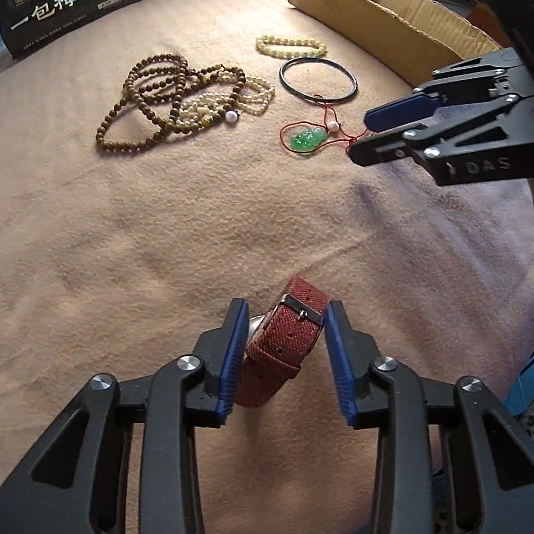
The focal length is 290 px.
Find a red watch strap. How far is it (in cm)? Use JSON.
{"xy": [283, 338], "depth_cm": 10.0}
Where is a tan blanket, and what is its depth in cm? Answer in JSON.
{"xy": [103, 229], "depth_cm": 15.9}
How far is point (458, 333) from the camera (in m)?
0.158
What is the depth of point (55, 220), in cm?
15.6
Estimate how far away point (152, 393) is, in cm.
6.2
